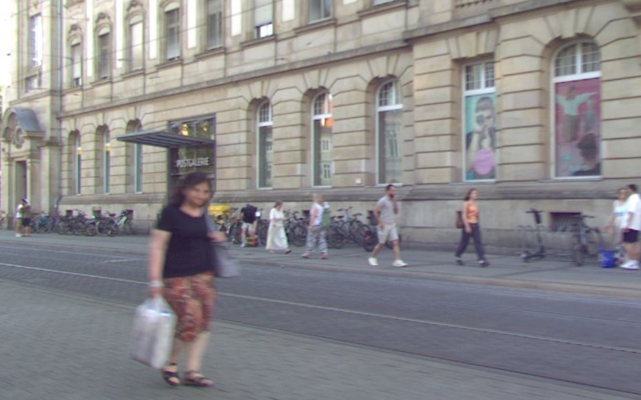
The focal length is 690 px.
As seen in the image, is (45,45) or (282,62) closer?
(282,62)

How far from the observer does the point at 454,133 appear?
19.6 m

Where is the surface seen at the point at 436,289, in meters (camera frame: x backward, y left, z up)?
(-11.47, -1.96, -1.47)

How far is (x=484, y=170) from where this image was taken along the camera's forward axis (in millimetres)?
19242

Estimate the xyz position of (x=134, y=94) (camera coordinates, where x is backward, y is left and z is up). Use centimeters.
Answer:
(-3507, 886, 498)

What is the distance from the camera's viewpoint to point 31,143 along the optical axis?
41.8 metres

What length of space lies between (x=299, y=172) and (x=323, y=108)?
243 centimetres

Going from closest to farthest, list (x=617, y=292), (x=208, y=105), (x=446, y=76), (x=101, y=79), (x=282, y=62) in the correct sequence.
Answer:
(x=617, y=292), (x=446, y=76), (x=282, y=62), (x=208, y=105), (x=101, y=79)

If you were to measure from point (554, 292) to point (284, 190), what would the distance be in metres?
16.6

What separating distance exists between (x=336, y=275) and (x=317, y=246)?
9.52ft

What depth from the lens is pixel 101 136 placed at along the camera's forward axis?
3843 centimetres

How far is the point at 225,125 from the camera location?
29.3 meters

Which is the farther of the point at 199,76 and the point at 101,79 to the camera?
the point at 101,79

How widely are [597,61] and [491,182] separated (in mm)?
4424

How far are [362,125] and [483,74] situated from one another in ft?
17.1

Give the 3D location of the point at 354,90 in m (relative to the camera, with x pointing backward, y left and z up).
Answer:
(-23.48, -1.21, 3.65)

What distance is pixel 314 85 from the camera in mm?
24909

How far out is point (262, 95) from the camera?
27.3 m

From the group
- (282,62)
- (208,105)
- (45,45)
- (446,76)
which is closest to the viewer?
(446,76)

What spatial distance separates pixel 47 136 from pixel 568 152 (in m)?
32.6

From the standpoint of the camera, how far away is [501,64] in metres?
17.9

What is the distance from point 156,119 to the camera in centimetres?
3343

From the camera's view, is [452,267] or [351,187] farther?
[351,187]
